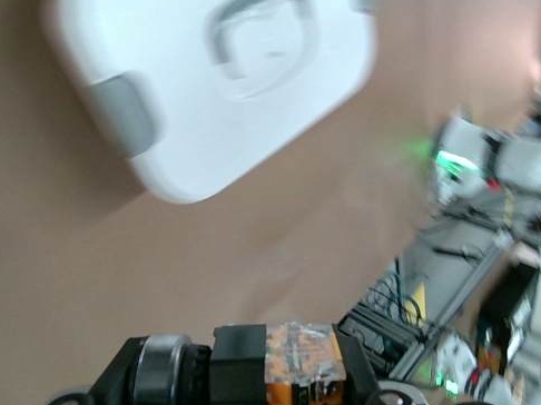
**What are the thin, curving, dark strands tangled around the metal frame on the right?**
Cables

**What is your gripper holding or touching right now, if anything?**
The gripper doesn't appear to be holding or touching anything.

**Length of the straight line joining the spot seen at (286, 382) and the point at (71, 18)?**
29.2cm.

**Work out which of the white lidded box seen at (212, 52) and the spot seen at (286, 382) is closer to the camera.**
The spot seen at (286, 382).

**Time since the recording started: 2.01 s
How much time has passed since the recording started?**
2.01 s

**Camera distance of the point at (7, 265)?**
46.6cm.

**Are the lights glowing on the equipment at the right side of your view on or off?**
The lights are on, glowing green.

